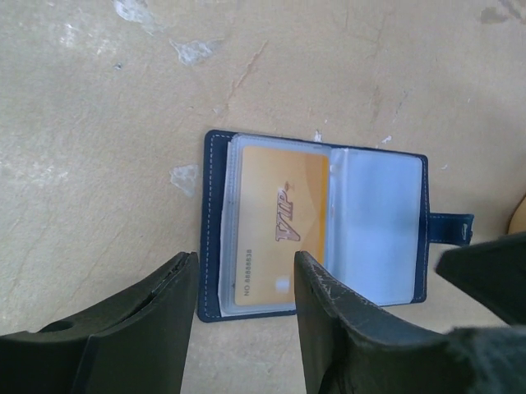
how far in front of the tool tip is the tan credit card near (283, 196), along the approach
[centimeters] A rough figure will do. Tell me briefly. Answer: 5 centimeters forward.
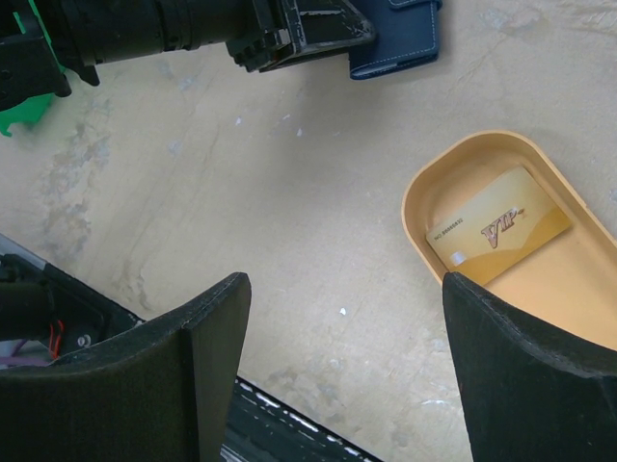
how far in front of the tool tip is the orange tray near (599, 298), along the approach
[centimeters] A rough figure will do. Tell me briefly. Answer: 6 centimeters forward.
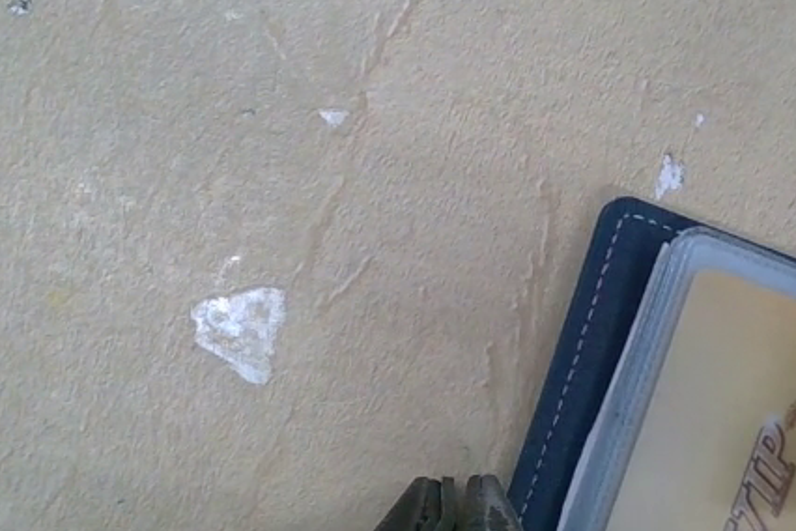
how far in front of the tool tip is the tan credit card near (795, 393), along the approach
[centimeters] A rough figure will do. Tell me briefly. Answer: 2 centimeters forward.
